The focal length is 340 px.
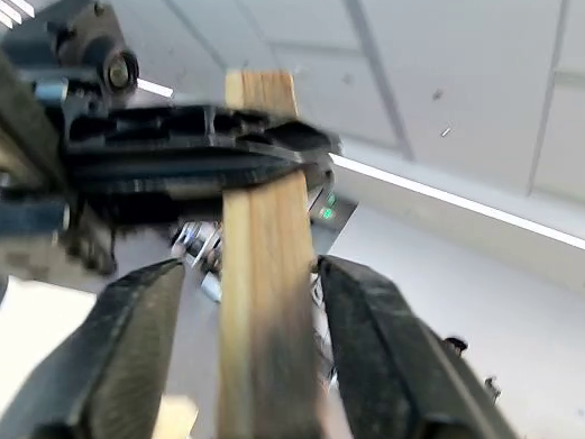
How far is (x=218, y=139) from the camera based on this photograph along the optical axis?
0.356 ft

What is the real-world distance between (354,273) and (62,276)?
0.332 feet

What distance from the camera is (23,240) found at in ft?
0.298

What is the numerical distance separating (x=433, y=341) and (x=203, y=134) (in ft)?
0.289

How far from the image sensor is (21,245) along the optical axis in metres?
0.092

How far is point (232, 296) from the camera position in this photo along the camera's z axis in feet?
0.325

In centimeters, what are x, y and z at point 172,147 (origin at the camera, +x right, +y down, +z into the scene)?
(-3.8, -2.2, 10.4)

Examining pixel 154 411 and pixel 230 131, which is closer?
pixel 154 411

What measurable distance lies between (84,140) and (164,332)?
66 millimetres

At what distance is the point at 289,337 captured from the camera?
0.317ft

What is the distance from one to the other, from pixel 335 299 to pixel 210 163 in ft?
0.188

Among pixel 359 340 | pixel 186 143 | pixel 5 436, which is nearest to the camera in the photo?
pixel 5 436

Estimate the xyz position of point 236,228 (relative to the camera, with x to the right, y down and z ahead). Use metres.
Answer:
(-0.018, 0.003, 0.106)

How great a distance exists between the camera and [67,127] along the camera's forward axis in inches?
3.99

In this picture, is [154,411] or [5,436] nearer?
[5,436]

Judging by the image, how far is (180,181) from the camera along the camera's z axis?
0.347ft

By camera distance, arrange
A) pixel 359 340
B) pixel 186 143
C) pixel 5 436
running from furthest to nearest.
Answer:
pixel 186 143, pixel 359 340, pixel 5 436

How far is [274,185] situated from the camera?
0.114 m

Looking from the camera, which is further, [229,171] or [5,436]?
[229,171]

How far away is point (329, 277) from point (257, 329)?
26 millimetres

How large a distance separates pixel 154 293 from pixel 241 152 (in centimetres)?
5.4

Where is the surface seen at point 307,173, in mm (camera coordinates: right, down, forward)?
(5, -16, 123)

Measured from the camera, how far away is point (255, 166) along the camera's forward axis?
4.33 inches
